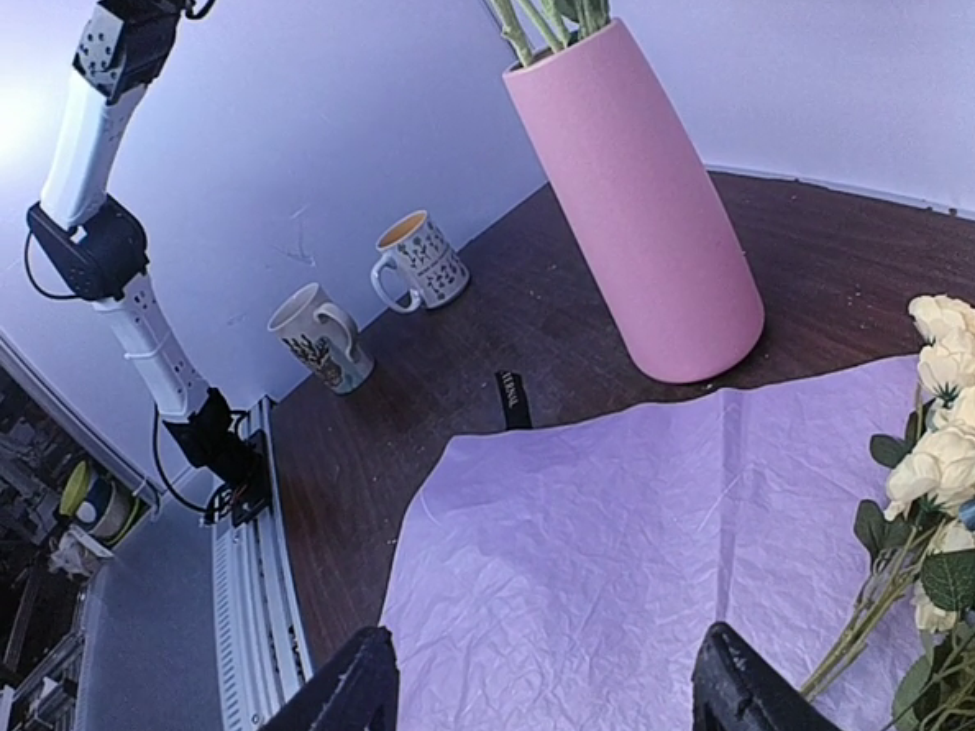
**Is the horizontal gap from the pale yellow rose seen at (x=939, y=316) to the right edge bigger than half the image width?**
No.

**Turn the image a quarter turn counterclockwise. Which of the vase seen at (x=626, y=171) or the pale yellow rose seen at (x=939, y=316) would then be further left?**
The vase.

**Suppose the picture is shown in a mirror. Does the pale yellow rose seen at (x=939, y=316) then appear on the left?**
Yes.

